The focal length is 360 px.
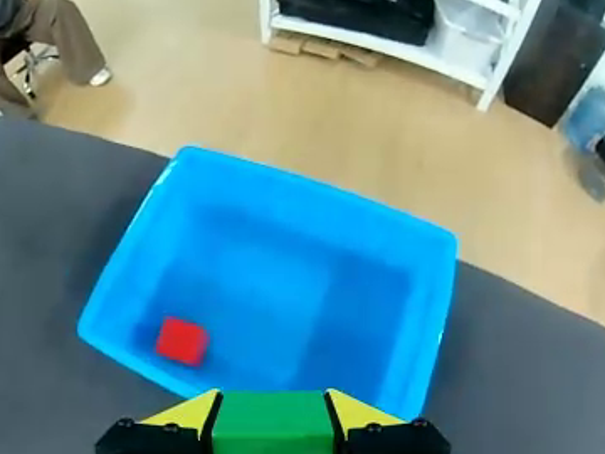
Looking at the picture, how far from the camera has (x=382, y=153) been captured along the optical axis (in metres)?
1.292

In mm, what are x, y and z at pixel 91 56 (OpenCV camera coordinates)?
(-1001, -871, 1373)

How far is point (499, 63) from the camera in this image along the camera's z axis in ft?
4.176

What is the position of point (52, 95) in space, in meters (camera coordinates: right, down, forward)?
(-1.325, -0.766, 1.489)

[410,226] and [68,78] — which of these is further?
[68,78]

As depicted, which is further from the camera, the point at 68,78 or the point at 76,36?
the point at 68,78

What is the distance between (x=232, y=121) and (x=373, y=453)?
1391mm

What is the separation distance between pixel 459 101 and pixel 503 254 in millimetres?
769

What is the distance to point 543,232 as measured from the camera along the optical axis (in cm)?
117.5

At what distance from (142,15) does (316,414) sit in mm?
2468

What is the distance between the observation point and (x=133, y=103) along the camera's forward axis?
4.627 feet

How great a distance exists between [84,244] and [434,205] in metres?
1.121

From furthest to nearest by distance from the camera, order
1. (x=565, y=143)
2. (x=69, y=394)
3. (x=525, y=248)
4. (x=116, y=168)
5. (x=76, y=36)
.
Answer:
1. (x=565, y=143)
2. (x=76, y=36)
3. (x=525, y=248)
4. (x=116, y=168)
5. (x=69, y=394)

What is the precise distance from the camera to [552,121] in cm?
145.0

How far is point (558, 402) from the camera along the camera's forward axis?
24.8cm

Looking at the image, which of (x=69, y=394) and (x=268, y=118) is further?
(x=268, y=118)

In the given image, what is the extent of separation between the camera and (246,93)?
56.45 inches

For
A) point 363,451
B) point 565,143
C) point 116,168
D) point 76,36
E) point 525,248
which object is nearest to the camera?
point 363,451

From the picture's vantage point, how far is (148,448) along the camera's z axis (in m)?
0.068

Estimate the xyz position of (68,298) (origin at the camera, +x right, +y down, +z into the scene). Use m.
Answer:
(-0.222, 0.062, 0.280)

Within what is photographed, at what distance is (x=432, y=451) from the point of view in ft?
0.229

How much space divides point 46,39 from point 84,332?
1.723 m

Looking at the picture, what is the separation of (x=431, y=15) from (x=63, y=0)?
65.28 inches
